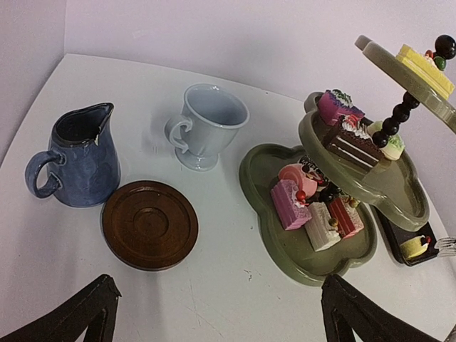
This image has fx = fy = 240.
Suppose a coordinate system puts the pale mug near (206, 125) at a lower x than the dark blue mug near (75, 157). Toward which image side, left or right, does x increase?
left

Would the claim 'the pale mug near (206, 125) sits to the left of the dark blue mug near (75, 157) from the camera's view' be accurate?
no

